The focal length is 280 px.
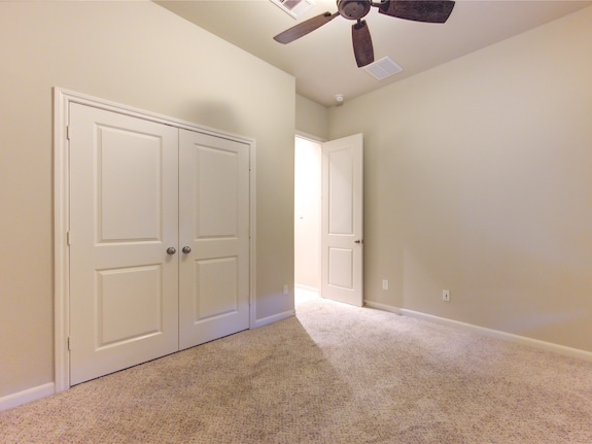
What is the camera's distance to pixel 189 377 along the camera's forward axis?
6.89ft

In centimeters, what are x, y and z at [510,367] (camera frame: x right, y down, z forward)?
(175, 118, 216)

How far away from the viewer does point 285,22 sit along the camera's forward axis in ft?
8.14

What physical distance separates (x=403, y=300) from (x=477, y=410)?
1816mm

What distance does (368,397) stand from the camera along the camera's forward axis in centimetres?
182

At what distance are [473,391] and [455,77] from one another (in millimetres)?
3073

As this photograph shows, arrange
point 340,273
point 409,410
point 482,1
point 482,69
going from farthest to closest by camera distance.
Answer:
point 340,273 > point 482,69 > point 482,1 > point 409,410

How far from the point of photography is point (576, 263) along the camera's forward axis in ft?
7.57

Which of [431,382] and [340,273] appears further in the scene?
[340,273]

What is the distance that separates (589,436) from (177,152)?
11.0ft

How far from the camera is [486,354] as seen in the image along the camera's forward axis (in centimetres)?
237

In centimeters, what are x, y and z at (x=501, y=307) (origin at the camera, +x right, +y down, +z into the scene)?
(209, 87, 270)

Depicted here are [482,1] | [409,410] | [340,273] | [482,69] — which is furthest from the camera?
[340,273]

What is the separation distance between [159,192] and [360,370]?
2.21m

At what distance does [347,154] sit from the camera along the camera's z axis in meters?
3.90

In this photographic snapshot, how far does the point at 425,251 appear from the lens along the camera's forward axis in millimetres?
3243

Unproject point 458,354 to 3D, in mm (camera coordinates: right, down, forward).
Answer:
(1448, 1176, 2376)

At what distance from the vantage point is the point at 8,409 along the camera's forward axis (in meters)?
1.77

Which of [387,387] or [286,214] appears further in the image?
[286,214]

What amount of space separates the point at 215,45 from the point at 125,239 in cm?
201

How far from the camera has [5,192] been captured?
1771 millimetres

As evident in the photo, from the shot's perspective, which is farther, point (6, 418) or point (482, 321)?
point (482, 321)

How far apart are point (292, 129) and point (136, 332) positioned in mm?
2648
